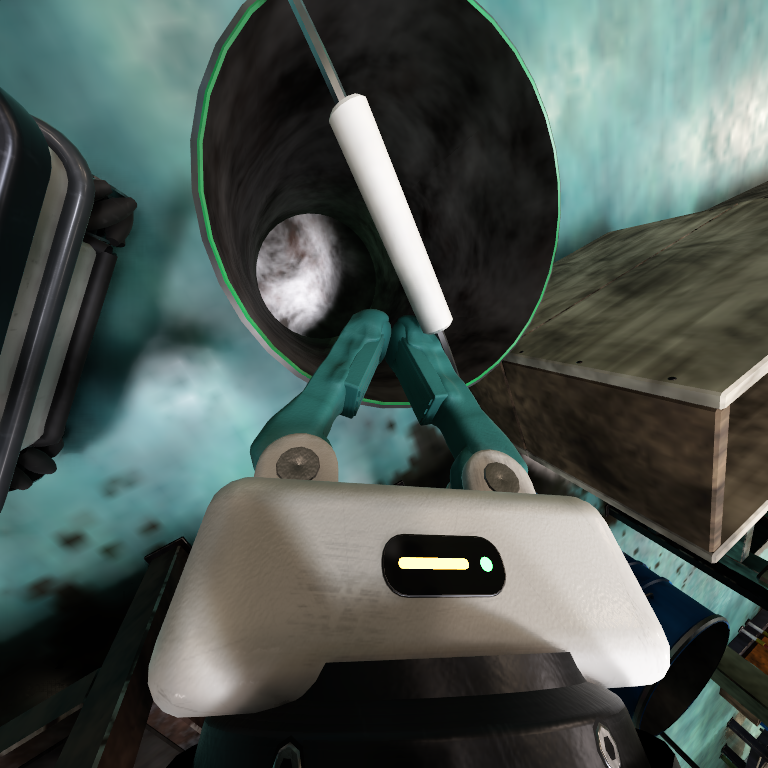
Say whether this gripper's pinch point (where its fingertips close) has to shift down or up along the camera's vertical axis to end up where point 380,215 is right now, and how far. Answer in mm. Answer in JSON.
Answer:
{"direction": "up", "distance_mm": 30}

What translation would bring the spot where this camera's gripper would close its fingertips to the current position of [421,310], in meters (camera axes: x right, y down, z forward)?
(0.012, -0.004, -0.021)

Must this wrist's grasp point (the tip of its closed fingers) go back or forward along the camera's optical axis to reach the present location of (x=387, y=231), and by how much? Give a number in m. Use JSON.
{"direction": "back", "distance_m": 0.032}

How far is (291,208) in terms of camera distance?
418mm

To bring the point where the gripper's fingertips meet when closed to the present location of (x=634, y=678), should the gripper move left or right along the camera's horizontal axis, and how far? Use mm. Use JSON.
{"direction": "right", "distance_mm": 34}

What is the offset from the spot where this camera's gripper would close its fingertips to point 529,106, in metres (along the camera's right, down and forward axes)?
(0.089, -0.152, 0.059)

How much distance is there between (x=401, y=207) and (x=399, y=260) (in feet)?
0.048

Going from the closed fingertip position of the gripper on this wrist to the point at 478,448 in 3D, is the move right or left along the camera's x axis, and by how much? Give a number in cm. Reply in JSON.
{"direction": "right", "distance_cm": 2.5}

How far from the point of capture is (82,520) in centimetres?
46.1

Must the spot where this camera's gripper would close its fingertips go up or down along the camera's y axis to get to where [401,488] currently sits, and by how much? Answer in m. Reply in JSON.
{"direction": "down", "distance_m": 0.040}

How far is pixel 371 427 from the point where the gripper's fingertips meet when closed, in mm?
499

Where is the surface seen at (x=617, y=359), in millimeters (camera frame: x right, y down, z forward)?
(227, -24, 280)

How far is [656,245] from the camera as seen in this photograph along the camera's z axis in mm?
499

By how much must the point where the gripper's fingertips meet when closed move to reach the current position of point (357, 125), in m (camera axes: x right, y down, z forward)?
(-0.009, -0.048, -0.044)

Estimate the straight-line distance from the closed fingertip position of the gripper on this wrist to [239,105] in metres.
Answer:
0.153

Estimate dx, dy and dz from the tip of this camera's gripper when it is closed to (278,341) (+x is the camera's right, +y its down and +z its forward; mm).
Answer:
(-72, -7, 73)

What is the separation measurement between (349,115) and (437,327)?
0.209 feet

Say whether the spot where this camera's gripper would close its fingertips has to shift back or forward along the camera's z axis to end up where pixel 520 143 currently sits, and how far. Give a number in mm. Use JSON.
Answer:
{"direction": "forward", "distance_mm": 78}

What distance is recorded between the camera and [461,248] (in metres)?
0.298
